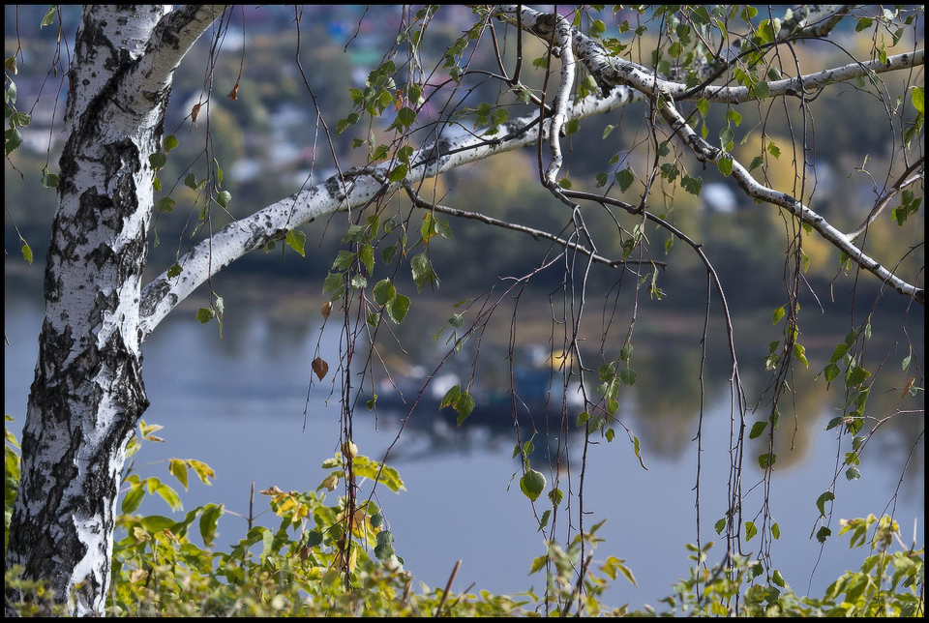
distance from the curved birch branch at pixel (338, 199) to the birch tree trunk at pixel (93, 300) is roughly 0.47 metres
From the spot at pixel (142, 122) to the spot at pixel (89, 398) it is 0.46 metres.
The birch tree trunk at pixel (93, 300) sits 1.82 metres from the camera.
